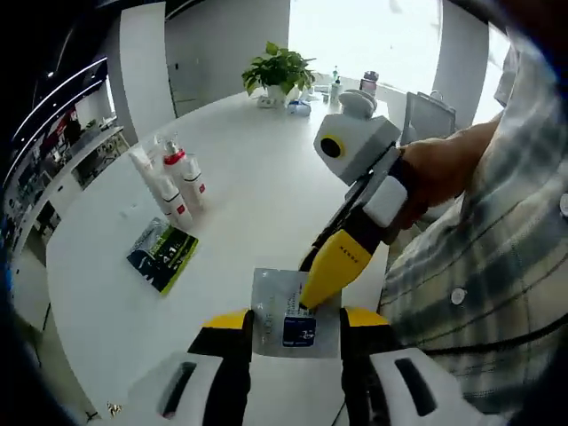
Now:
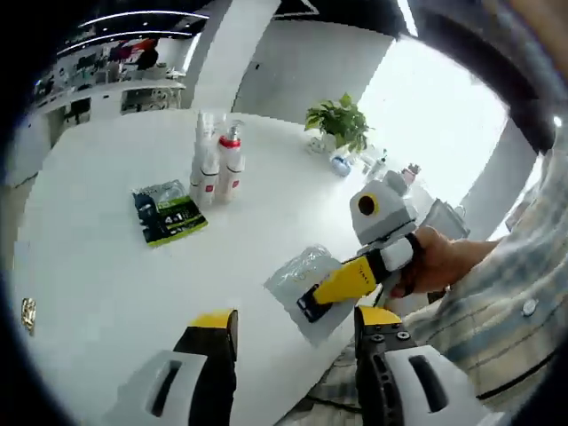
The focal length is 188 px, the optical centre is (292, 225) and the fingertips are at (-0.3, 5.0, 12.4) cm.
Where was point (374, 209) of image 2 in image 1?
[340, 150]
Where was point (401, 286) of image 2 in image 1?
[413, 209]
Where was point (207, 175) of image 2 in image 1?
[170, 200]
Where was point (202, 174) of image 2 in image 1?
[167, 202]
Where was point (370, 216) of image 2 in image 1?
[340, 159]
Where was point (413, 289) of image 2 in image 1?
[428, 205]
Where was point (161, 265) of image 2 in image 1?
[178, 306]
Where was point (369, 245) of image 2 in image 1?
[354, 186]
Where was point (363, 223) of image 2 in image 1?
[336, 166]
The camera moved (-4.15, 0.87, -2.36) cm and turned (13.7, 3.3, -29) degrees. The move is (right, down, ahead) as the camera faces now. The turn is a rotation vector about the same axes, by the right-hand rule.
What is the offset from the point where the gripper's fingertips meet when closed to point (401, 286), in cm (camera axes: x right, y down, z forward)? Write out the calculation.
Same point in image 1: (413, 209)
Lens distortion: too large to triangulate
Depth by eye ≈ 18.5 cm
Right of the camera ≈ 12.8 cm
Down from the camera ≈ 7.2 cm
From the fingertips = (right, down, depth) - fingertips = (12.8, 7.2, 18.5) - (-0.3, 5.0, 12.4) = (13.1, 2.2, 6.1) cm
Between the fingers? no
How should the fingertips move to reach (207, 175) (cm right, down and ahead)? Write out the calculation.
Same point in image 1: (170, 200)
Lens distortion: too large to triangulate
Depth by eye ≈ 28.8 cm
Right of the camera ≈ -14.5 cm
Down from the camera ≈ -8.5 cm
From the fingertips = (right, down, depth) - fingertips = (-14.5, -8.5, 28.8) - (-0.3, 5.0, 12.4) = (-14.2, -13.5, 16.4) cm
Between the fingers? no
